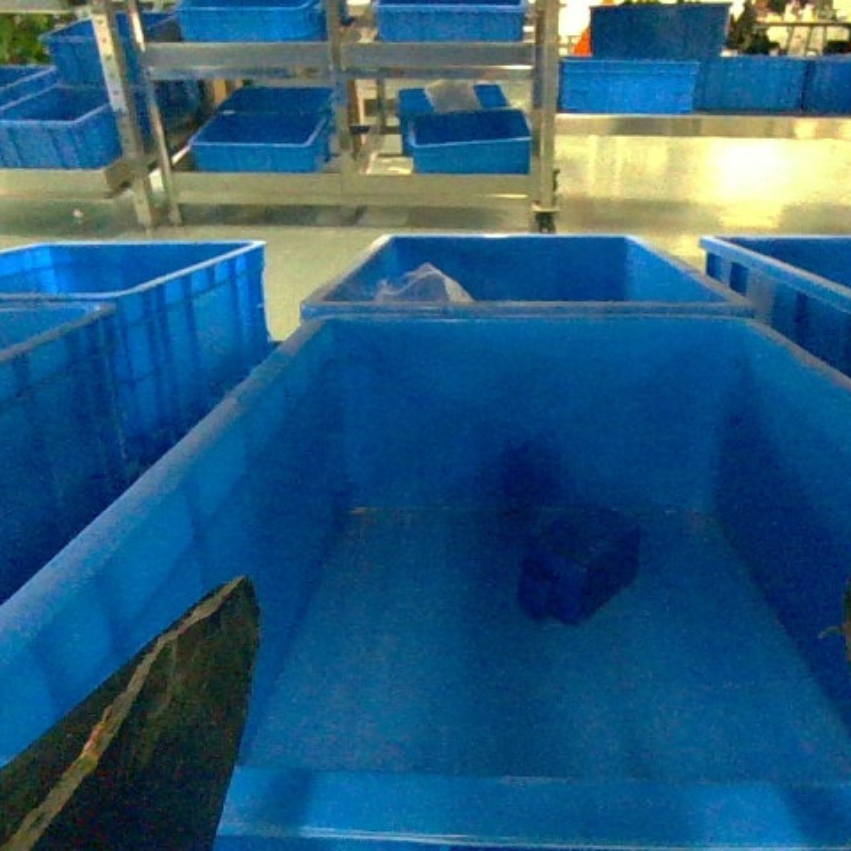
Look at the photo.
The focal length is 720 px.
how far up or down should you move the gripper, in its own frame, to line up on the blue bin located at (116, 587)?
Down by 8.5 centimeters.

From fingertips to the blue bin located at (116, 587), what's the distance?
~18.0 centimeters.

